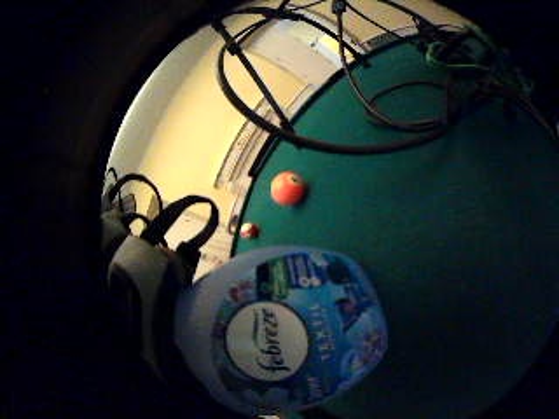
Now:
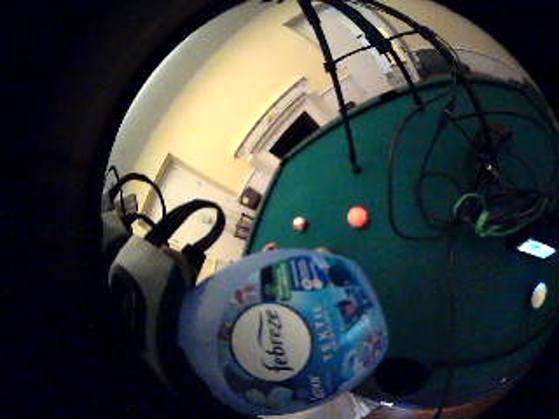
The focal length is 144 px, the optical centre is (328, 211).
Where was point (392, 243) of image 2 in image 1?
[337, 213]
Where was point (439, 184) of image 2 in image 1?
[395, 101]
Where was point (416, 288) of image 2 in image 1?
[407, 304]
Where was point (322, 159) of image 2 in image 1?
[277, 158]
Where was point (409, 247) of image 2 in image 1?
[369, 206]
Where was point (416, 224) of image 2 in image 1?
[373, 162]
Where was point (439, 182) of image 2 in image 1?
[394, 99]
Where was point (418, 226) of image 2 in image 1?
[377, 163]
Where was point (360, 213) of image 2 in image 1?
[281, 181]
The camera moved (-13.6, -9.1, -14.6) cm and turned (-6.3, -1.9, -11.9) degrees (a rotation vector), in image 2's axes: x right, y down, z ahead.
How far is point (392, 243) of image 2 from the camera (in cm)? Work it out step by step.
Match in image 1: (337, 213)
Lens distortion: too large to triangulate
Depth by eye ≈ 31.9 cm
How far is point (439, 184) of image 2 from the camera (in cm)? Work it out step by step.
Match in image 1: (395, 101)
Lens distortion: too large to triangulate
Depth by eye ≈ 28.2 cm
